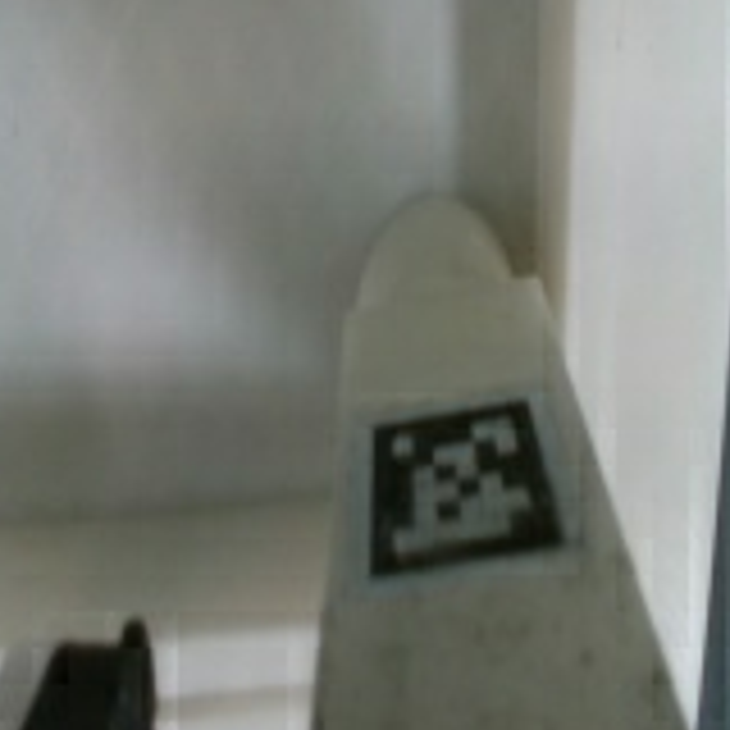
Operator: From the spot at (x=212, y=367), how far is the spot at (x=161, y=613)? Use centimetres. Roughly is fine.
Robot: 3 centimetres
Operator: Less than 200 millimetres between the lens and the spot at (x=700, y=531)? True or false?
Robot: true
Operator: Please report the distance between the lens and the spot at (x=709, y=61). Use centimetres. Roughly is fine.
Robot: 11 centimetres
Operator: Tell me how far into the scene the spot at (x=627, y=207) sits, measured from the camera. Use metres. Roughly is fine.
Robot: 0.11 metres
